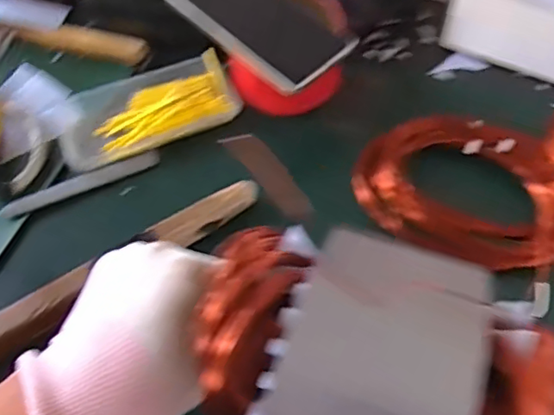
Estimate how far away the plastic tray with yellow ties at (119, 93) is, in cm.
53.2
